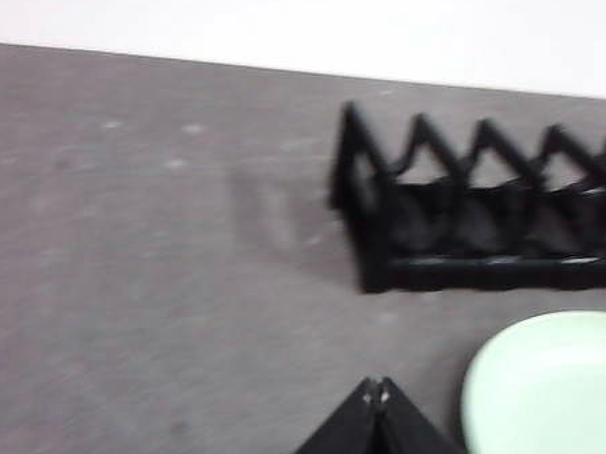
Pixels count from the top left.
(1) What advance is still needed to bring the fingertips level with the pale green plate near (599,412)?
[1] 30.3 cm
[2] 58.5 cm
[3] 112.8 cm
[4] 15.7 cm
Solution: 4
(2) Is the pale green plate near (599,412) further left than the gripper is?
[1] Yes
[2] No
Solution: 2
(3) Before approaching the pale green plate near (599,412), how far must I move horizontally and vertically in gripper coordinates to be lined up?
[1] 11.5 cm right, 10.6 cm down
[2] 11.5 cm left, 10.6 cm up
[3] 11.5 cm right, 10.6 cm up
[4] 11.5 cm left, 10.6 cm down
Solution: 1
